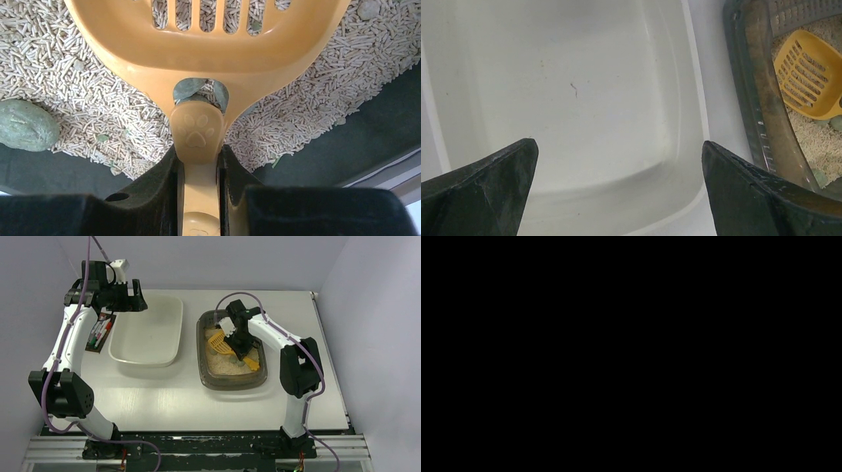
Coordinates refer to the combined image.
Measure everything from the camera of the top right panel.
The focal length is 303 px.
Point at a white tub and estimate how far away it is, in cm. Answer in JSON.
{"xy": [561, 78], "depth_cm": 38.1}
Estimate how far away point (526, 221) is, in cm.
35.8
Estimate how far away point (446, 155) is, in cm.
28.2
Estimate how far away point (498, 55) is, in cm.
36.2
